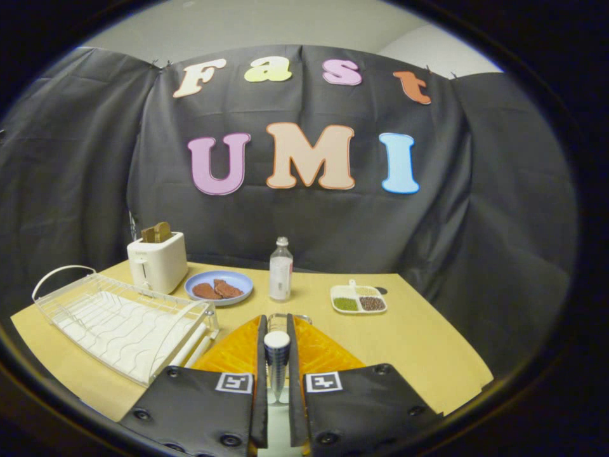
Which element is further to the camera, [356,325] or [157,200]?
[157,200]

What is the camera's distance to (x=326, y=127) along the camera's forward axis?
782 mm

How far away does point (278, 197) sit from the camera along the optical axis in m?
0.832

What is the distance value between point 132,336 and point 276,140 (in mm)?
896

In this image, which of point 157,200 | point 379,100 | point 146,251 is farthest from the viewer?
point 157,200

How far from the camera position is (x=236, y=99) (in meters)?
0.762

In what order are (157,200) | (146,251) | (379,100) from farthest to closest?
(157,200) > (379,100) > (146,251)

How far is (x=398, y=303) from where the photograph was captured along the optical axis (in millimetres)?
544

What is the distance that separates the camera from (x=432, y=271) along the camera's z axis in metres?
0.825

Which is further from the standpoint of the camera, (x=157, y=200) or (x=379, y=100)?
(x=157, y=200)

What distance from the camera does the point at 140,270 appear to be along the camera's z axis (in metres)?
0.425

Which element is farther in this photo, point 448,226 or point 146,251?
point 448,226

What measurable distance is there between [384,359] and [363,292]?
289 millimetres

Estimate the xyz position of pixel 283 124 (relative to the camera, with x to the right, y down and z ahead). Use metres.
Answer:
(-0.073, -0.508, 0.781)

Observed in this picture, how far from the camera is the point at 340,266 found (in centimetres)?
85.7

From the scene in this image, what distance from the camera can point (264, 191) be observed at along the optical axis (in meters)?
0.829

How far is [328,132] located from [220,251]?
2.502 ft

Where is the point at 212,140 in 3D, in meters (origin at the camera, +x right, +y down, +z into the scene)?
(-0.397, -0.463, 0.794)

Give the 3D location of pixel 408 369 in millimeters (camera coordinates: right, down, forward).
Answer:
(220, 310, 275)

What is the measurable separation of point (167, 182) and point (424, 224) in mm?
1205

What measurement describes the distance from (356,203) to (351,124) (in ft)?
1.299

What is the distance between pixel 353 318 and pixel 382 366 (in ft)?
1.522

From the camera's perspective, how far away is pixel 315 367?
7.3 cm
